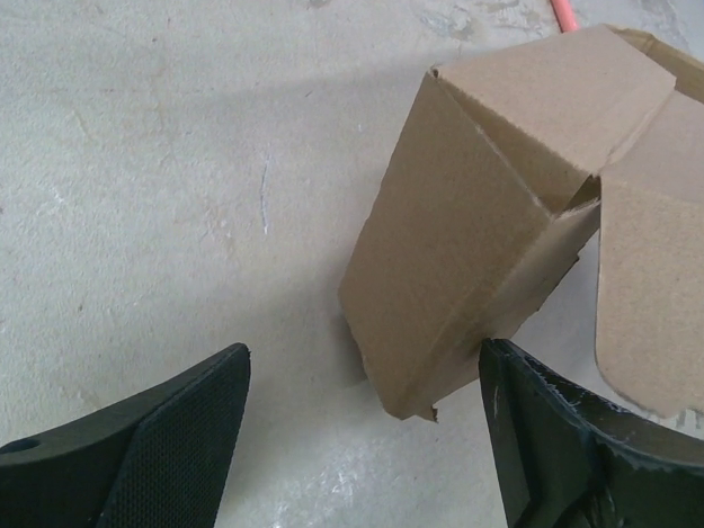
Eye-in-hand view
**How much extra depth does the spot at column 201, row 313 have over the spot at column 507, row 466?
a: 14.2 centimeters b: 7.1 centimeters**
b

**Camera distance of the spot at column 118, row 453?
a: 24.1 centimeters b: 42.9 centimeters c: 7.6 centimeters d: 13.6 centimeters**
c

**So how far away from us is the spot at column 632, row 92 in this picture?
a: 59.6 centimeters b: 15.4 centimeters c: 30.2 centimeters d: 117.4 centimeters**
b

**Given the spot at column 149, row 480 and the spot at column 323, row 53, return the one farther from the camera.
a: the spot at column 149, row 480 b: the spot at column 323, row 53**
b

